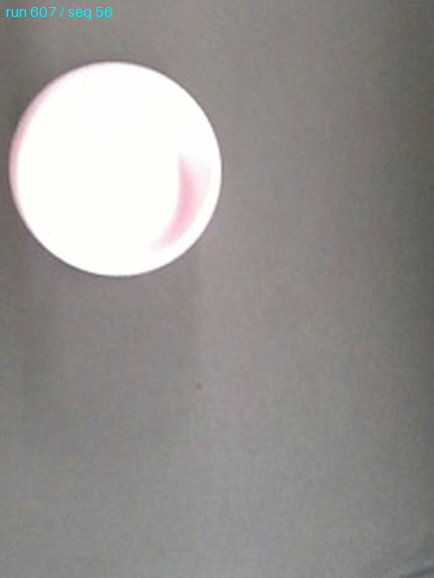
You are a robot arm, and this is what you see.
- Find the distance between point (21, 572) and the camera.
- Roughly 38.9 cm.
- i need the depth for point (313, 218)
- That's 39.2 cm.
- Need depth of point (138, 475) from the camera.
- The depth is 39.0 cm.
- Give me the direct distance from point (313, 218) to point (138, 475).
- The distance is about 13.8 cm.
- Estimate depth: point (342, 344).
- I'd estimate 39.1 cm.
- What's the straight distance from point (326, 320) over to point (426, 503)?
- 8.9 cm
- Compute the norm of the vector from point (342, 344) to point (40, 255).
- It's about 14.1 cm.
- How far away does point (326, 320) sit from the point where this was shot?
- Depth: 39.1 cm.
